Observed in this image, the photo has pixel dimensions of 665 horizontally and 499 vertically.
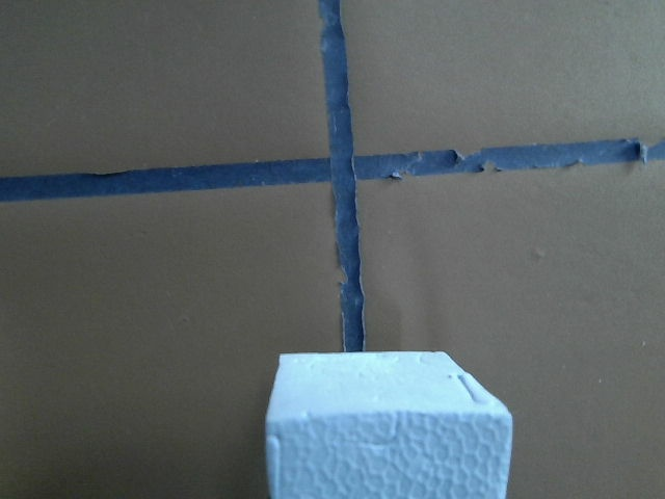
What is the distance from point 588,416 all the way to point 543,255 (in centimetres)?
7.2

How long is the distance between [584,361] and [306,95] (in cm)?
16.2

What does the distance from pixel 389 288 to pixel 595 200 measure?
0.311 feet

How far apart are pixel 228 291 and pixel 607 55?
0.186 m

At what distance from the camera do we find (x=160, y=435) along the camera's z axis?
0.199 m

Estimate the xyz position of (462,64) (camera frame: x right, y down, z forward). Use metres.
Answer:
(0.053, -0.075, 0.198)

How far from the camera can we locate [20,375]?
196 millimetres

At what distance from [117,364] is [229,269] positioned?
0.060 metres

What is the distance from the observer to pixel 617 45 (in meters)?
0.200

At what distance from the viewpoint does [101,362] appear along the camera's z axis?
0.197 meters

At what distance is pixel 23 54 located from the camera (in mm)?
192

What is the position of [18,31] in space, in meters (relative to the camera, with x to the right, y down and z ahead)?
(-0.126, -0.087, 0.191)

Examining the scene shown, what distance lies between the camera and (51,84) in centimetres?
19.3

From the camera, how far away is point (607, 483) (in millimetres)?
207

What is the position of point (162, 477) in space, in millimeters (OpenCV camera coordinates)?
(-71, 96, 200)

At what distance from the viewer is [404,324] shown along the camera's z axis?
201 mm

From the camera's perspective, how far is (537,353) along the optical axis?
20.4 cm

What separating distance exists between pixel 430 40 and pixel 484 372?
0.140m
